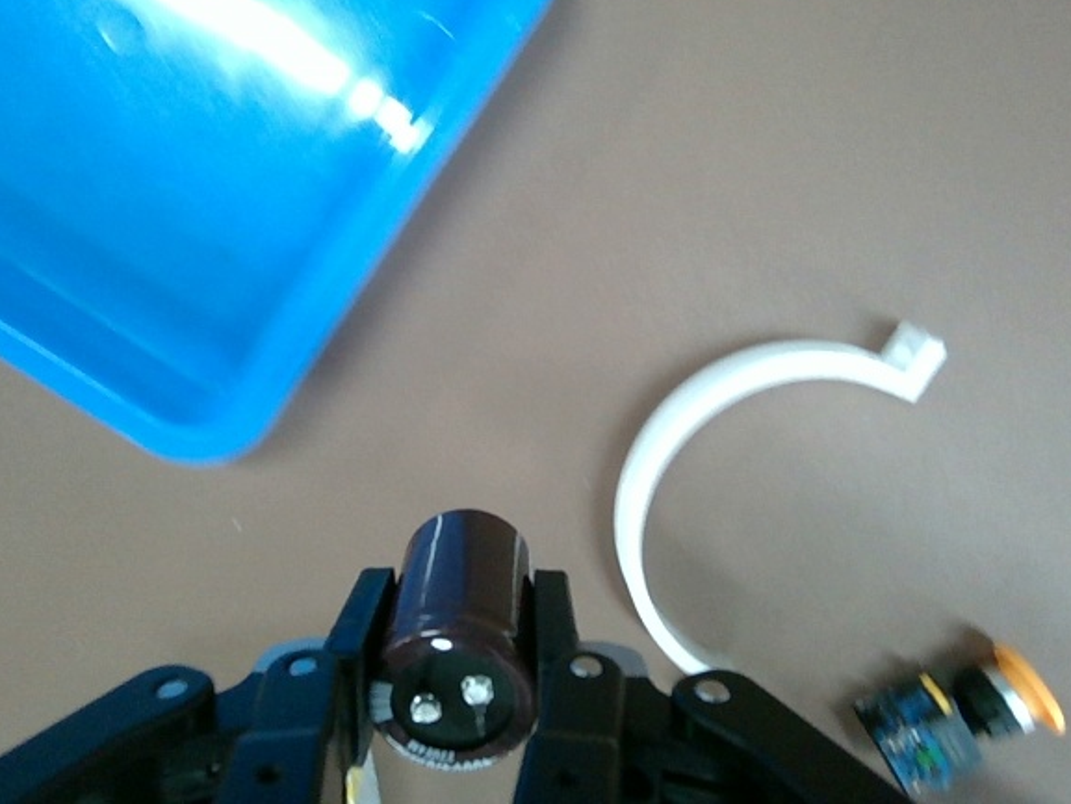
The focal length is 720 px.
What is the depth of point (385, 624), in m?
0.147
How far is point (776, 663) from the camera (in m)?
0.344
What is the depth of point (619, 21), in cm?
28.8
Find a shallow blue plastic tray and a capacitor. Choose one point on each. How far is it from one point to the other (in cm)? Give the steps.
Shallow blue plastic tray: at (180, 117), depth ≈ 29.3 cm
Capacitor: at (453, 691), depth ≈ 12.5 cm
Offset across the image ≈ 20.1 cm
Depth offset = 29.3 − 12.5 = 16.8 cm
Total distance = √(offset across the image² + depth offset²) = √(20.1² + 16.8²) = 26.2 cm
